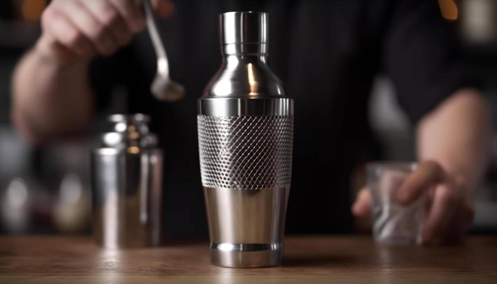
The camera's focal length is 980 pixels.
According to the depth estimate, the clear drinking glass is 1131 millimetres from the camera.
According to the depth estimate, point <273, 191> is 913 millimetres from the camera.
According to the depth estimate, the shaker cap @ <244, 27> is 910 millimetres from the camera.
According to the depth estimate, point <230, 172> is 903 millimetres from the camera.
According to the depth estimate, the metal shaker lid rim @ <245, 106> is 895 millimetres from the camera.
